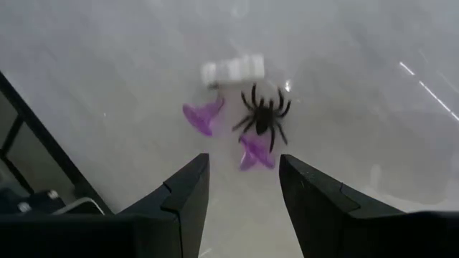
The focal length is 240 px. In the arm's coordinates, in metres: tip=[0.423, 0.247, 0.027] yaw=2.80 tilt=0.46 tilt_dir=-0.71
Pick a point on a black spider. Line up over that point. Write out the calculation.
Black spider: at (265, 117)
Where the gripper would land: (263, 156)
Offset right in the picture ~ 0.000 m
Offset up in the picture ~ 0.021 m
Picture right, in the arm's axes = (cos(yaw), sin(yaw)) = (cos(2.80), sin(2.80)) = (-0.942, 0.335)
Picture up, in the arm's axes = (-sin(yaw), cos(yaw)) = (-0.335, -0.942)
Move = offset right * picture right + offset up * picture up = 0.000 * (-0.942, 0.335) + 0.021 * (-0.335, -0.942) = (-0.007, -0.020) m
Target = tip + move = (0.423, 0.247) + (-0.007, -0.020) = (0.416, 0.227) m
Distance to move = sqrt((-0.007)**2 + (-0.020)**2) = 0.021 m
Lined up before the move (within 0.02 m)? 0.021 >= 0.02, so no
